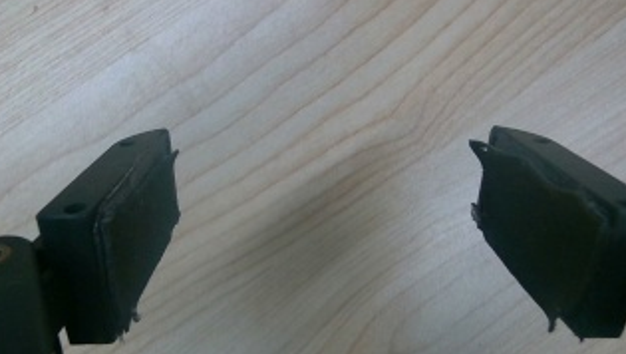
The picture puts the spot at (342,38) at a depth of 14.4 centimeters.
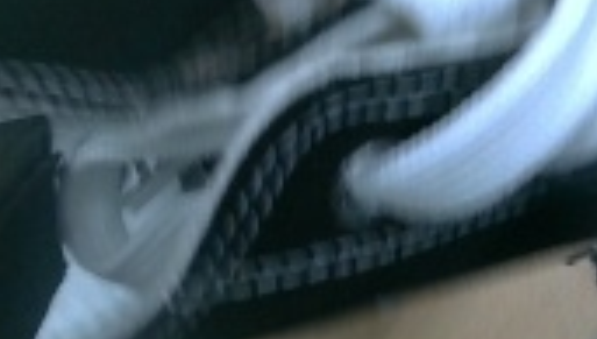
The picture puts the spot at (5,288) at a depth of 8.5 centimeters.
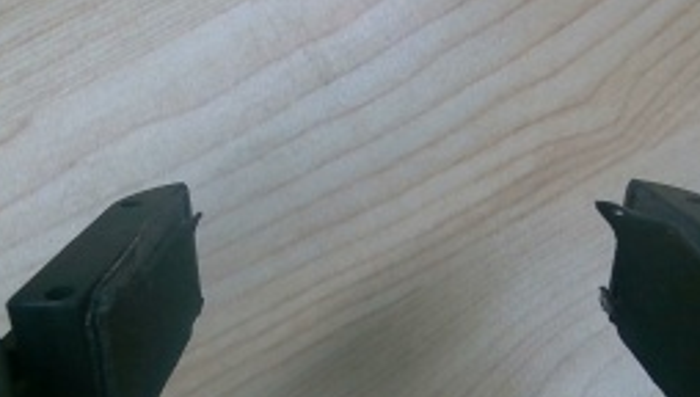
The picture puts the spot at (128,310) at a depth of 7.8 centimeters.
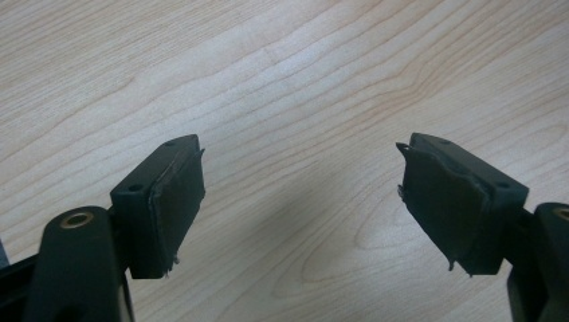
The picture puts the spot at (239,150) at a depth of 14.4 centimeters.
